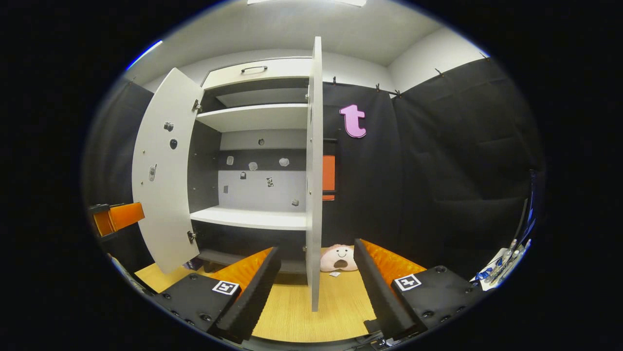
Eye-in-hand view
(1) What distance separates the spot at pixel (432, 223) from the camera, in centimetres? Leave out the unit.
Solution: 75.6
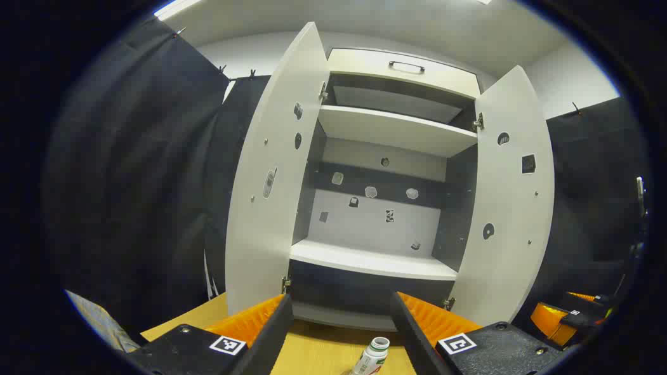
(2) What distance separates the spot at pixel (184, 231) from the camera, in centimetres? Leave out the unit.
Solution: 79.0
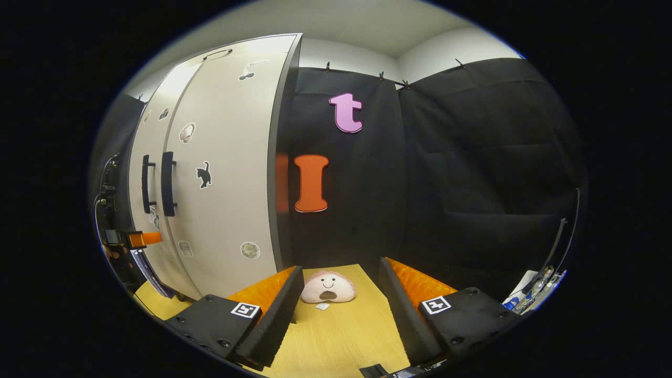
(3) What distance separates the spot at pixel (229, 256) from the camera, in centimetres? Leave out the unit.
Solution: 31.3
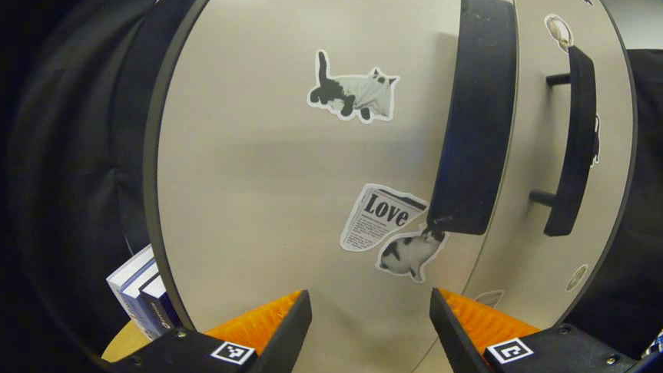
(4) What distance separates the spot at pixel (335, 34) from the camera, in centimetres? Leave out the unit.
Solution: 12.4
